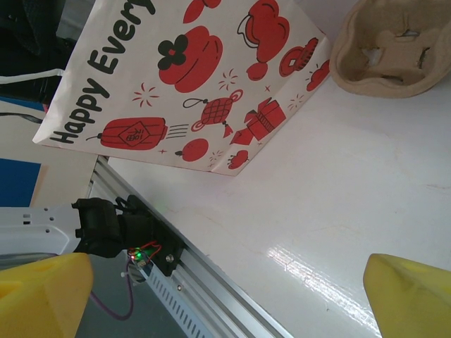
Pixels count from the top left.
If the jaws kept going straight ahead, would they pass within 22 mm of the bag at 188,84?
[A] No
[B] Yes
[A] No
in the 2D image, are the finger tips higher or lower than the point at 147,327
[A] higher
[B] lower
[A] higher
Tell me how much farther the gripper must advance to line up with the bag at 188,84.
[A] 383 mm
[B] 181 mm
[B] 181 mm
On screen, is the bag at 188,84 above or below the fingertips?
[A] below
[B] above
[B] above
